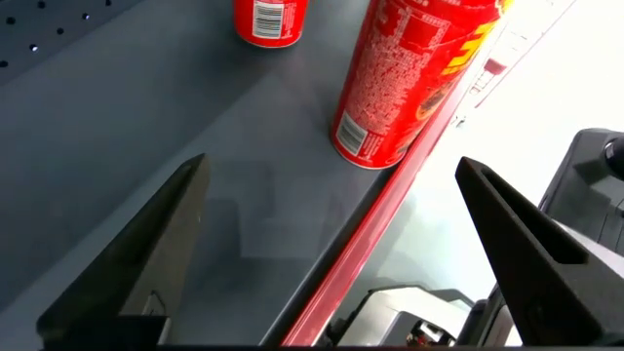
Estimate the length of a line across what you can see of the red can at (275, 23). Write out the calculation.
True size ≈ 6.1 cm
Endpoints: (235, 23), (303, 23)
Size in pixels = 303 - 235 = 68 px
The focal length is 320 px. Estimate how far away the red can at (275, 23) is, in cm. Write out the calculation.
Distance = focal length * true size / size in pixels = 320 * 6.1 / 68 = 28.7 cm
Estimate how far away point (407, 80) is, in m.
0.178
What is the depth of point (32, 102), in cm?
25.1
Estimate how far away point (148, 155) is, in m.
0.242
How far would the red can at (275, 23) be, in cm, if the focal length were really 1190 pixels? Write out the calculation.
Distance = focal length * true size / size in pixels = 1190 * 6.1 / 68 = 106.8 cm
